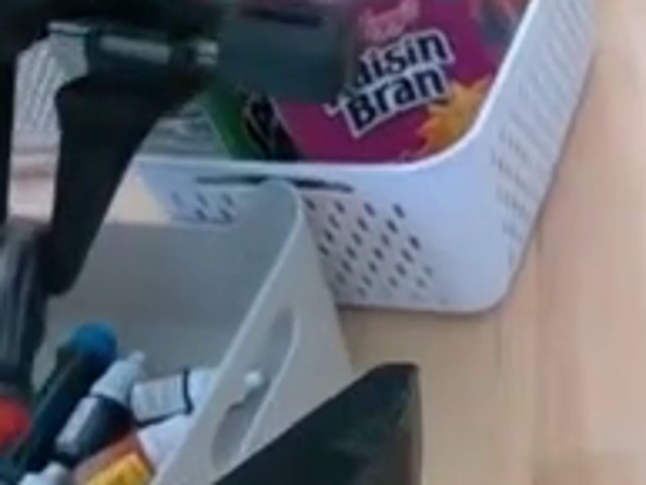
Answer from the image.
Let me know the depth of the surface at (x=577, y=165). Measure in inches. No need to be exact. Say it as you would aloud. Eighteen inches
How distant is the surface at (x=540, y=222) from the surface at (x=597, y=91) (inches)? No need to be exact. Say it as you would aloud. Three inches
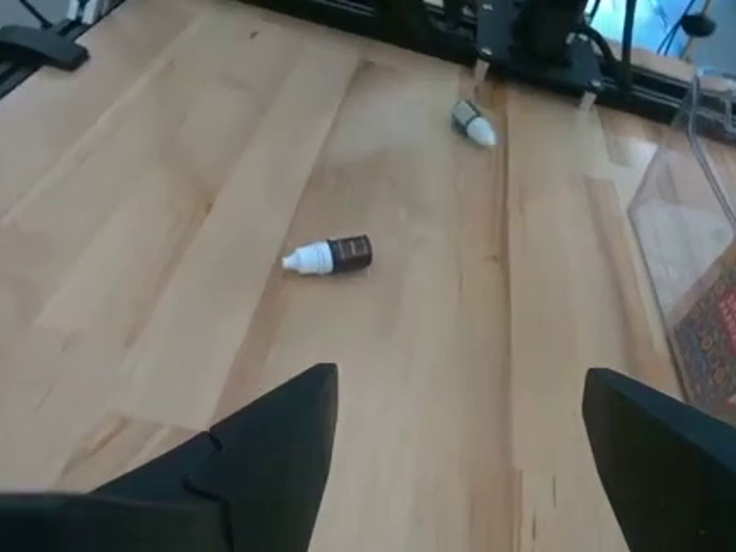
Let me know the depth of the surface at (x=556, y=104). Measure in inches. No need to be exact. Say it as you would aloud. Twenty inches
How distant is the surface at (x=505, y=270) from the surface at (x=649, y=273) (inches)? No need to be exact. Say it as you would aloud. Four inches
